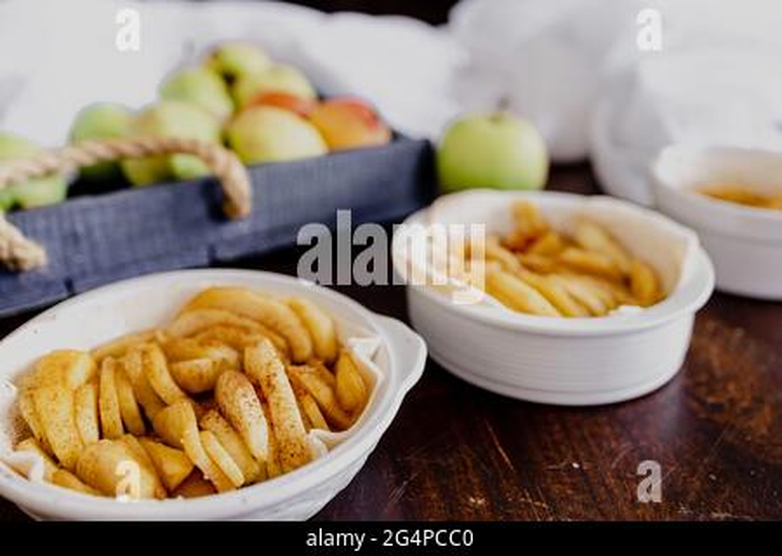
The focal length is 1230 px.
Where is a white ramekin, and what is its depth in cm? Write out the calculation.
Location: (562, 341)
Opposite edges: (416, 327), (690, 334)
Size in the image = sqrt((690 - 416)^2 + (334 - 327)^2) = 274 px
Physical size ≈ 14.2 cm
Distance = focal length * physical size / size in the image = 1230 * 14.2 / 274 = 63.7 cm
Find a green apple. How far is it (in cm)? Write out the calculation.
Location: (492, 153)
Opposite edges: (437, 153), (548, 155)
Size in the image = sqrt((548 - 437)^2 + (155 - 153)^2) = 111 px
Physical size ≈ 7.4 cm
Distance = focal length * physical size / size in the image = 1230 * 7.4 / 111 = 82.0 cm
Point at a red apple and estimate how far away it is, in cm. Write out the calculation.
Location: (350, 124)
Opposite edges: (310, 115), (390, 134)
Size in the image = sqrt((390 - 310)^2 + (134 - 115)^2) = 82 px
Physical size ≈ 5.4 cm
Distance = focal length * physical size / size in the image = 1230 * 5.4 / 82 = 81.0 cm
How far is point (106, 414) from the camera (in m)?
0.57
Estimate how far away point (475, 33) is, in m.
0.98
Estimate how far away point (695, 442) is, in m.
0.62
